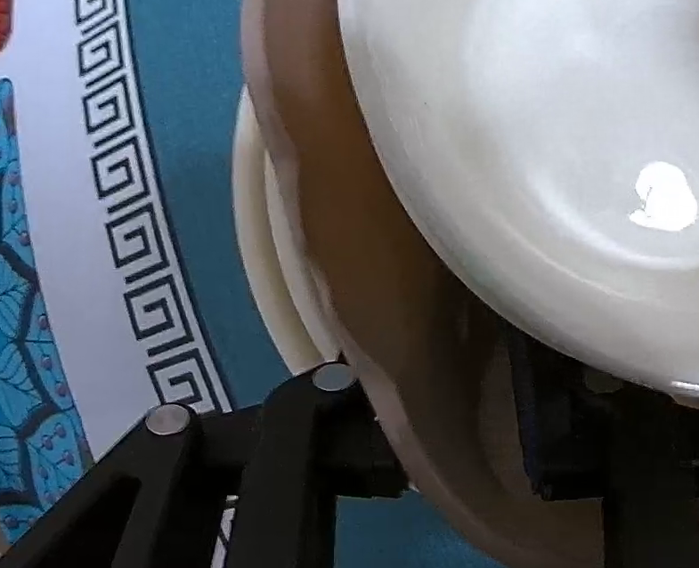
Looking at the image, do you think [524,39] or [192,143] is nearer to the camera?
[524,39]

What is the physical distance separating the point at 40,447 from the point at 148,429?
0.484ft

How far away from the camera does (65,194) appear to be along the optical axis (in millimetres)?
186

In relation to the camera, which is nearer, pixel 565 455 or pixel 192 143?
pixel 565 455

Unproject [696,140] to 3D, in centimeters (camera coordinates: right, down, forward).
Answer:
(8.2, -3.2, 10.7)

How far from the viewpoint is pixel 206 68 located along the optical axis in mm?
175

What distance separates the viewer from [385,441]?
81 millimetres

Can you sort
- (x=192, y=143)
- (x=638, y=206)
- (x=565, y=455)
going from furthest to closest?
(x=192, y=143) > (x=638, y=206) > (x=565, y=455)

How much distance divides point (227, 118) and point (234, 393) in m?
0.089

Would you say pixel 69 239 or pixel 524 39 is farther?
pixel 69 239

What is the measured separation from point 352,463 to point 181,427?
0.088 feet

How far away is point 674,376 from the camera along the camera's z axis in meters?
0.067

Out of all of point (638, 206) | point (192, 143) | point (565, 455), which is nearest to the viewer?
point (565, 455)

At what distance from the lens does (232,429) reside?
0.284 feet

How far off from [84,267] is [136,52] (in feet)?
0.264

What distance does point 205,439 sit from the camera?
0.277 feet

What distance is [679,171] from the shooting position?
0.108 metres

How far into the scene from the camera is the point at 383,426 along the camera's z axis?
0.082 meters

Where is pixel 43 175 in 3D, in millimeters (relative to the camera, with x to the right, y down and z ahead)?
(-123, -35, 189)

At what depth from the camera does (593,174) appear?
0.112 metres

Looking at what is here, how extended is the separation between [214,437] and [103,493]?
0.022 m

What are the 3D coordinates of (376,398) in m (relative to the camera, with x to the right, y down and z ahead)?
(0.004, 0.018, 0.082)

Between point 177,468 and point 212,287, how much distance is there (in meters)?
0.105
